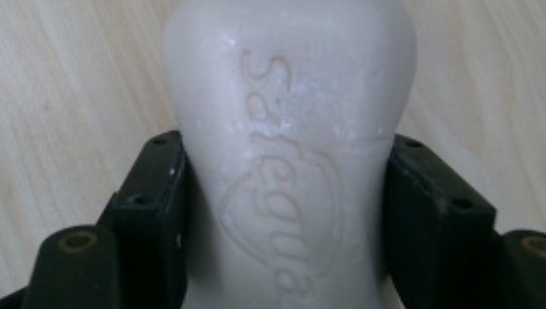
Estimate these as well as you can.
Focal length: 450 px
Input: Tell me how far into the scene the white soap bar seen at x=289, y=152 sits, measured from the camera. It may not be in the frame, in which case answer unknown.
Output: Around 2.8 inches
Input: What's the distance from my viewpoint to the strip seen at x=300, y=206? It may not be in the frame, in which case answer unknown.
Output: unknown
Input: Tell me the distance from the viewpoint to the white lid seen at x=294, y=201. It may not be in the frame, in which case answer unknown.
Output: unknown
